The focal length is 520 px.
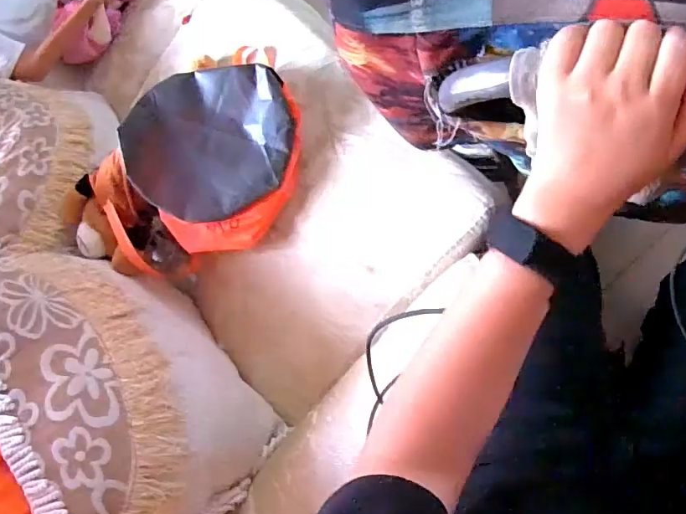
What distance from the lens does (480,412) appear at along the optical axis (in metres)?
0.298

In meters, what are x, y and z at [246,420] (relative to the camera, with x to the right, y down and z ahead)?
(-0.179, 0.274, 0.861)

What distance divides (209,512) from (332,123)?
654mm

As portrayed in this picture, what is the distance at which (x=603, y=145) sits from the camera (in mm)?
243

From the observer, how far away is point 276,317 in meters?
0.896

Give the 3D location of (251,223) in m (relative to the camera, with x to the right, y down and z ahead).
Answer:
(-0.157, -0.057, 0.867)

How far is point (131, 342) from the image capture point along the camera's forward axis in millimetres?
786

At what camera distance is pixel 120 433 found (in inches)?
25.59

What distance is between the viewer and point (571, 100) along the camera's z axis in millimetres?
243

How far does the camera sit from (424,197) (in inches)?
31.21

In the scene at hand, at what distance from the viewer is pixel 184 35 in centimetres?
117.0

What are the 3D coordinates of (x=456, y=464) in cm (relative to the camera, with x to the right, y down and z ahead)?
(6.8, 13.1, 30.3)

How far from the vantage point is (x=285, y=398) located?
2.854 ft
